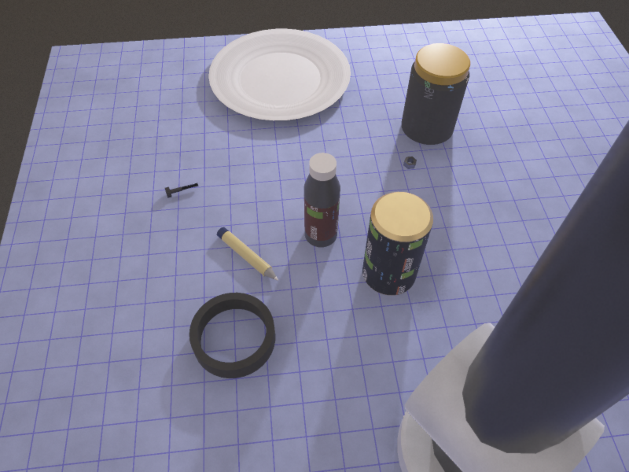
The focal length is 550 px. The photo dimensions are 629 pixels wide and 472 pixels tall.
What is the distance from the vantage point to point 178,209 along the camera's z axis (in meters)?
0.73

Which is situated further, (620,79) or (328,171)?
(620,79)

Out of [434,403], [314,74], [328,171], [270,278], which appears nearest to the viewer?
[434,403]

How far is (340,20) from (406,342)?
2190mm

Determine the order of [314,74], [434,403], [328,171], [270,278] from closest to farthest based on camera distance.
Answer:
[434,403]
[328,171]
[270,278]
[314,74]

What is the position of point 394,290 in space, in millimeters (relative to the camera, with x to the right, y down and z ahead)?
(94, 64, 642)

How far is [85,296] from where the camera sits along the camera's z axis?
652mm

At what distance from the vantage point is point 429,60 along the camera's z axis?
71.6 centimetres

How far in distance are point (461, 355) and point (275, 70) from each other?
61.2cm

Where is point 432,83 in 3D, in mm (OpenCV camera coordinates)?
(154, -199, 712)

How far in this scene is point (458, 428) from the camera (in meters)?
0.42

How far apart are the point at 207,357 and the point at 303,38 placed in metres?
0.58

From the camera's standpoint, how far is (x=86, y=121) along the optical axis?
0.82 meters

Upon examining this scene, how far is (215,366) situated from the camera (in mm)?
578

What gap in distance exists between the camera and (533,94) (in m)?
0.87

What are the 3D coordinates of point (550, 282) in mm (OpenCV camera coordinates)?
(119, 23, 274)

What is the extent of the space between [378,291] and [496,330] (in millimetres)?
294

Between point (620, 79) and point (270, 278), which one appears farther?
point (620, 79)

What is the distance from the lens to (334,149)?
79.4cm

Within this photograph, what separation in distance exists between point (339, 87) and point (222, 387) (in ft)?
1.61

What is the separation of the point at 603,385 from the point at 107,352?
50.7 centimetres

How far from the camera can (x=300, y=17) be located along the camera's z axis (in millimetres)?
2516
